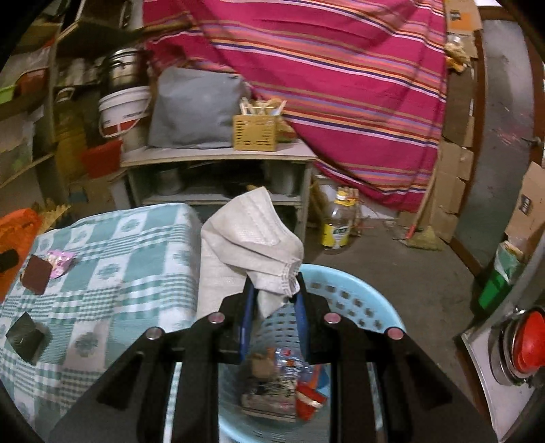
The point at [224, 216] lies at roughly 14cm from the camera.
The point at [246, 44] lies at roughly 72cm from the camera.
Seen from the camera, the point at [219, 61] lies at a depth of 80cm.
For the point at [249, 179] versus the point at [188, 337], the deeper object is the point at [249, 179].
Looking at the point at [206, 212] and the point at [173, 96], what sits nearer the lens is the point at [173, 96].
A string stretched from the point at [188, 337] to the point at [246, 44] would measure 111cm.
